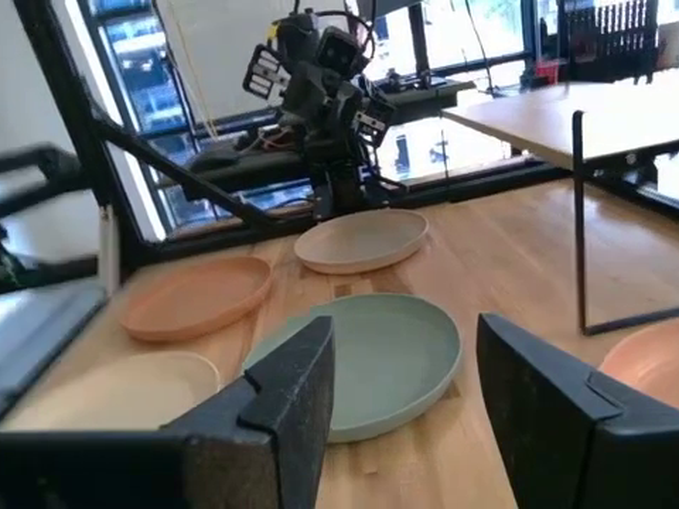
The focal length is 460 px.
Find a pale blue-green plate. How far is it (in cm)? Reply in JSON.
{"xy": [393, 331], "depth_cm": 42.9}
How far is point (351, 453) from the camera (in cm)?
30.9
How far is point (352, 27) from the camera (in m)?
0.63
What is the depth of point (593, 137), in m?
0.36
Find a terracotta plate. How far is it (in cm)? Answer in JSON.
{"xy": [205, 294], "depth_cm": 59.3}
